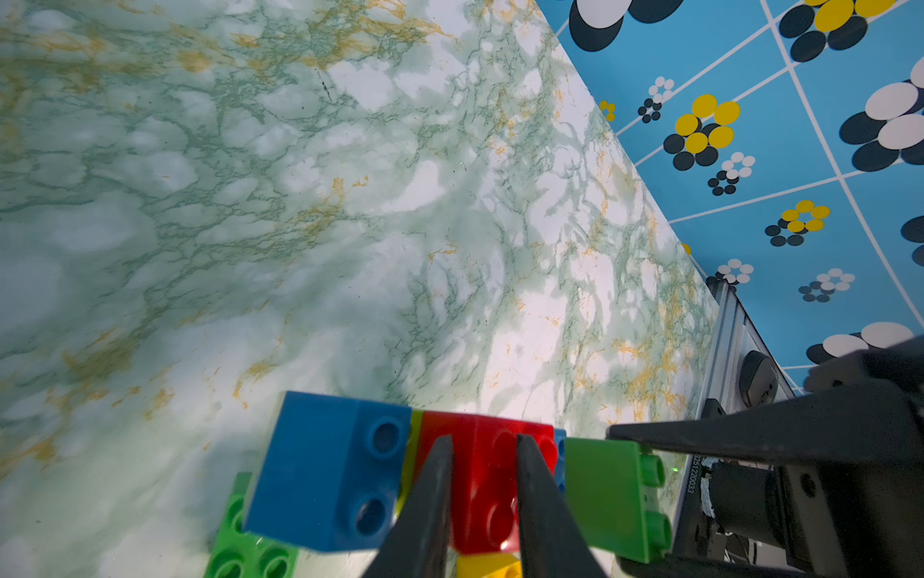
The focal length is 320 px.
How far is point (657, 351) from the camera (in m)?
0.381
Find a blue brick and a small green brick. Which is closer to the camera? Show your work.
Blue brick: at (322, 494), depth ≈ 7.9 cm
Small green brick: at (245, 555), depth ≈ 12.7 cm
Depths: 7.9 < 12.7
Answer: blue brick
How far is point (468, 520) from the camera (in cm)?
8.6
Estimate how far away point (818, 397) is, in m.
0.097
